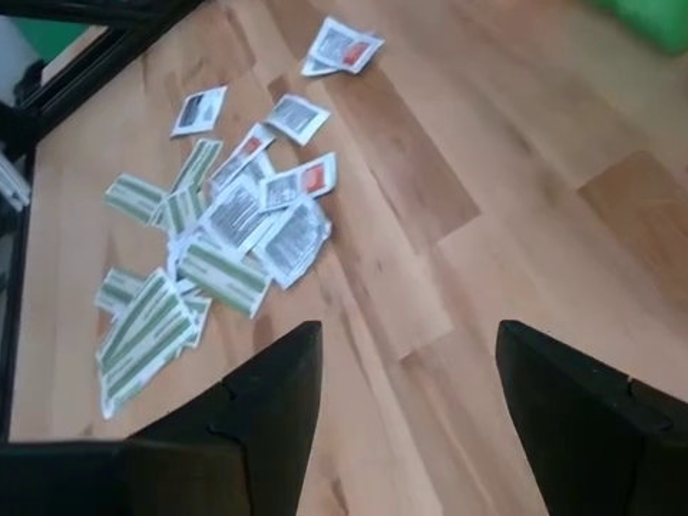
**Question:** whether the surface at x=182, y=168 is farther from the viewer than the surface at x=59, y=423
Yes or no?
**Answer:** yes

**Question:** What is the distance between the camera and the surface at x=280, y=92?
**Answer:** about 394 mm

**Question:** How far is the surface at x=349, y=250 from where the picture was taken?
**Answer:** about 289 mm

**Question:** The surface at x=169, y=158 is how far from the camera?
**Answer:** about 438 mm

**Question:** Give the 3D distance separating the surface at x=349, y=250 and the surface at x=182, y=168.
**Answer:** about 210 mm

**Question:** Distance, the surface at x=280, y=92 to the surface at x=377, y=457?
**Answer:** about 299 mm

